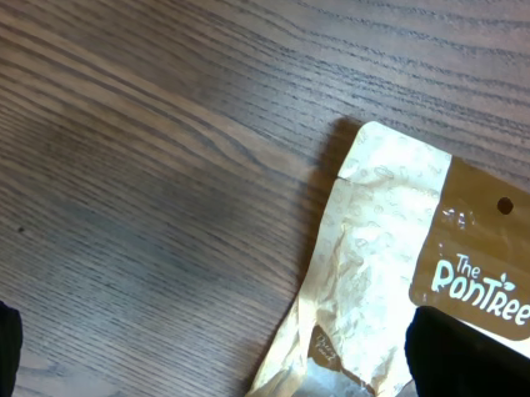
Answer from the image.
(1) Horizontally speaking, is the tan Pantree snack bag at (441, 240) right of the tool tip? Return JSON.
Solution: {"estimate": true}
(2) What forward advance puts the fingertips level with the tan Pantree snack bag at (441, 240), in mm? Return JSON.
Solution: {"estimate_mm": 74}
